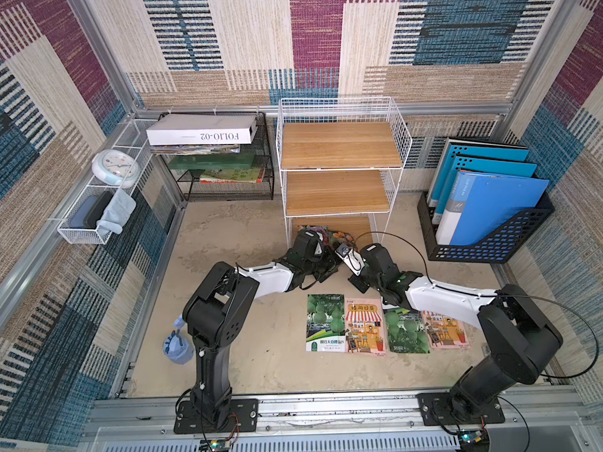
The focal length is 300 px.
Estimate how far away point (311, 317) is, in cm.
90.9
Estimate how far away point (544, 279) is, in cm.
87.9
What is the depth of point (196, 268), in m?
1.022
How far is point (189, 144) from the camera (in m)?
0.818
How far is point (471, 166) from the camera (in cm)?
89.9
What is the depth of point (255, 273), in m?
0.595
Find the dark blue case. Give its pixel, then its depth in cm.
(91, 209), 66.3 cm
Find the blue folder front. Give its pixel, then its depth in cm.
(479, 205), 88.9 cm
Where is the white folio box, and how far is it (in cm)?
(173, 128), 80.8 cm
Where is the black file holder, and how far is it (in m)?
(499, 243), 0.940 m
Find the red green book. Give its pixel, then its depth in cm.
(246, 175), 102.8 cm
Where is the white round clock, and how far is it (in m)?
(115, 167), 0.760 m
